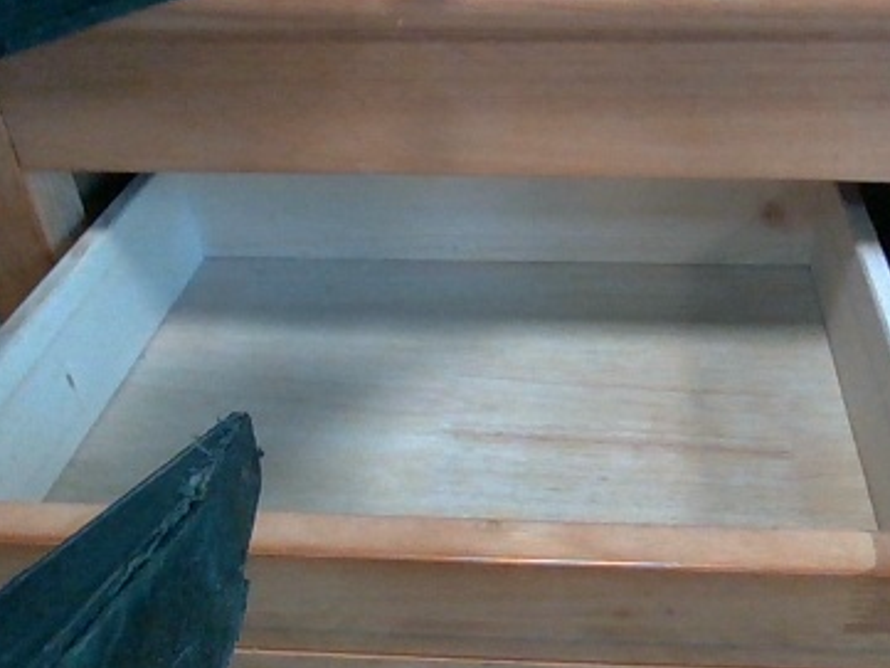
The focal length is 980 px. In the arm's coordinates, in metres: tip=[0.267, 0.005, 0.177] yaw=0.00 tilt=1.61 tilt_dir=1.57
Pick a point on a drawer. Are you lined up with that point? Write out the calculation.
Drawer: at (489, 378)
Where the gripper would land if lowered straight down: below the image
Error right in the image ≈ -0.050 m
Error up in the image ≈ 0.293 m
Image right, in the arm's axes = (cos(yaw), sin(yaw)) = (cos(0.00), sin(0.00)) = (1.000, 0.000)
Image up, in the arm's axes = (-sin(yaw), cos(yaw)) = (0.000, 1.000)
Move = error right · image right + error up · image up = -0.050 · (1.000, 0.000) + 0.293 · (0.000, 1.000) = (-0.050, 0.293) m
Target = tip + move = (0.267, 0.005) + (-0.050, 0.293) = (0.217, 0.298) m
Distance to move = √((-0.050)² + 0.293²) = 0.297 m
Lined up (within 0.02 m)? 0.297 ≥ 0.02, so no
